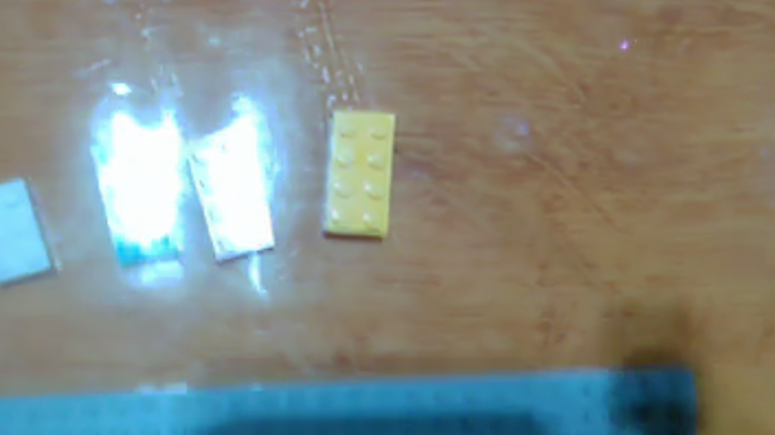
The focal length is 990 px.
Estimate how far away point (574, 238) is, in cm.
27.3
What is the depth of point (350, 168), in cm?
26.2
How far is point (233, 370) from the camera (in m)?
0.271
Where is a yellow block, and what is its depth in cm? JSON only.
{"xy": [363, 130], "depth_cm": 26.1}
